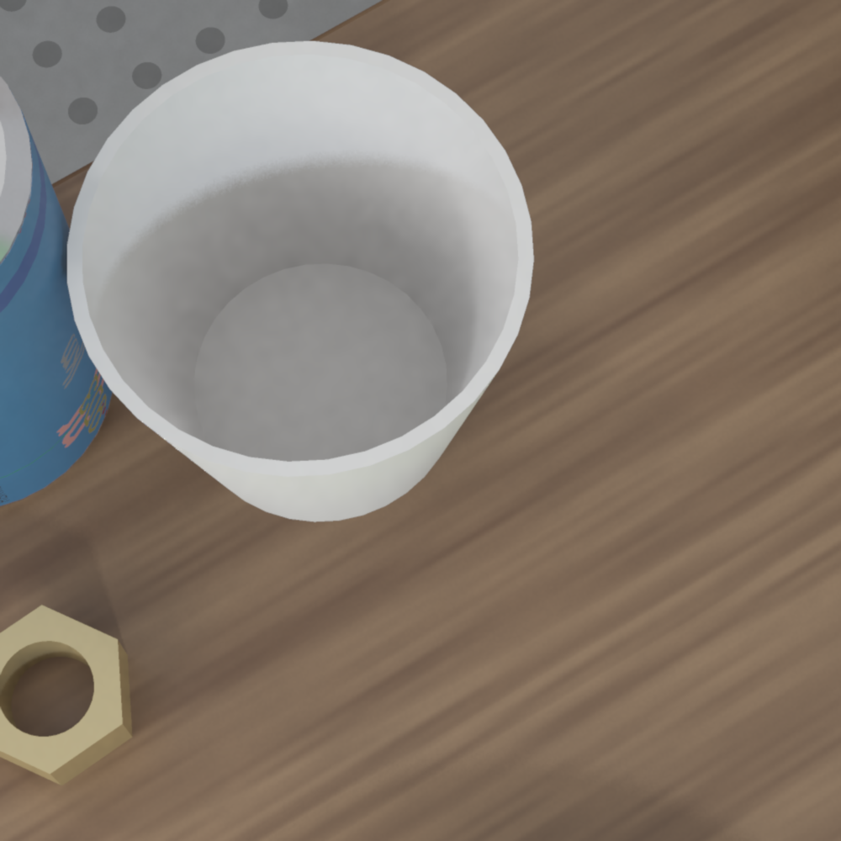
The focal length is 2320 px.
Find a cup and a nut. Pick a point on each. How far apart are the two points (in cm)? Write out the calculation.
Cup: at (302, 272), depth ≈ 54.2 cm
Nut: at (104, 708), depth ≈ 49.9 cm
Difference in the image plane ≈ 10.5 cm
Depth difference = 54.2 - 49.9 = 4.3 cm
Total distance = sqrt(difference in the image plane^2 + depth difference^2) = sqrt(10.5^2 + 4.3^2) = 11.3 cm
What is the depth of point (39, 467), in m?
0.51
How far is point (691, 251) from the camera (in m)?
0.55
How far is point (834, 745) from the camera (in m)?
0.51
